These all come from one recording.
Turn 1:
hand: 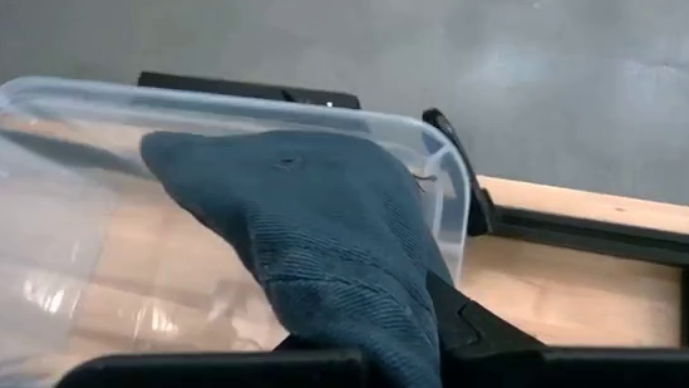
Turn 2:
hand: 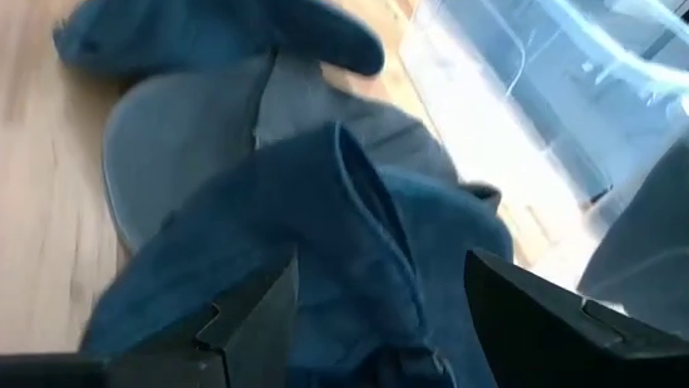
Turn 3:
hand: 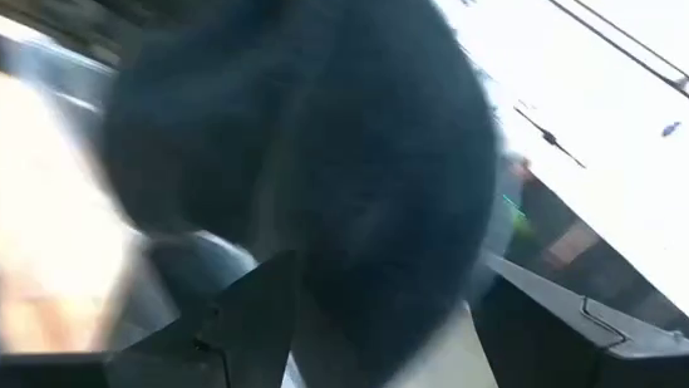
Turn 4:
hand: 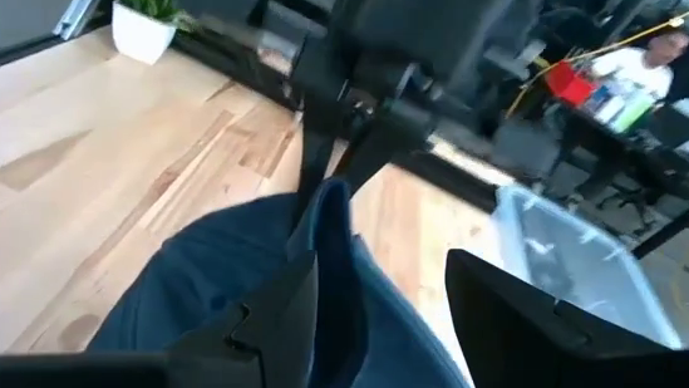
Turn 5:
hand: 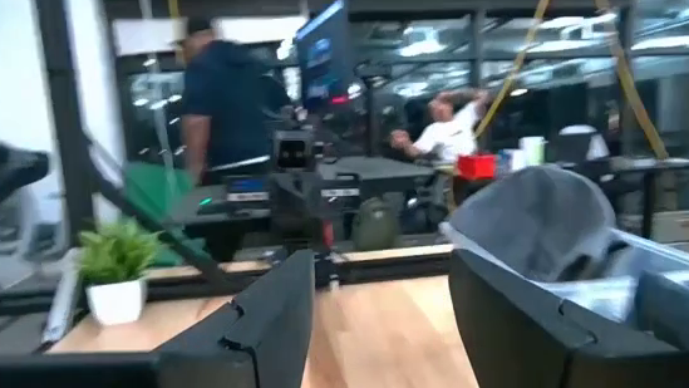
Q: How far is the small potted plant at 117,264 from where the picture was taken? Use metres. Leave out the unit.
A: 0.620
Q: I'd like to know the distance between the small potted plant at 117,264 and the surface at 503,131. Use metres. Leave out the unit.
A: 3.633
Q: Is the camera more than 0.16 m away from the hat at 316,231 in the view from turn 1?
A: no
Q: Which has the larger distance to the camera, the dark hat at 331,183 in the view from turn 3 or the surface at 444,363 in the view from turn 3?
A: surface at 444,363 in the view from turn 3
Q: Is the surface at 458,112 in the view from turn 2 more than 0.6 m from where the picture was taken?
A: no
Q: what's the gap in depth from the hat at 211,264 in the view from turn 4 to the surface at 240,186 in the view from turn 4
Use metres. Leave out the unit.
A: 0.263
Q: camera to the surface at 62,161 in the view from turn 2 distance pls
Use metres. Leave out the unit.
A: 0.224
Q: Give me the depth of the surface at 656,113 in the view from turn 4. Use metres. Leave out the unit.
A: 2.303
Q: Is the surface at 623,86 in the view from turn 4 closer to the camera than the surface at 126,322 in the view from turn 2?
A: no
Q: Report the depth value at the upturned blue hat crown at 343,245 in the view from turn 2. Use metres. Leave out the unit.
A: 0.152
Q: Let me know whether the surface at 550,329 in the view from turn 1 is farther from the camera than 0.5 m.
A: no
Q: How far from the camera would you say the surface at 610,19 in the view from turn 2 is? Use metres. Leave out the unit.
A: 0.385
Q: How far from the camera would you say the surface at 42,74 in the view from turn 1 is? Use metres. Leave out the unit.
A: 1.551
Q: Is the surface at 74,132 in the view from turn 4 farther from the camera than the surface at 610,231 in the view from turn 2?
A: yes
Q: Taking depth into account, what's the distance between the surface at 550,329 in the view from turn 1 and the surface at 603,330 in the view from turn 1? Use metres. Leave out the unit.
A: 0.033
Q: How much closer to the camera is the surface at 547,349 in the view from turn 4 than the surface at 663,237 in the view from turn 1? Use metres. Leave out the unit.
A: 0.194
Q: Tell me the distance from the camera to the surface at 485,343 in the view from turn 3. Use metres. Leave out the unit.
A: 0.094
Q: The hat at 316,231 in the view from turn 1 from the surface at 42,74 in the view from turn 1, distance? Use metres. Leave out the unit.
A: 1.928
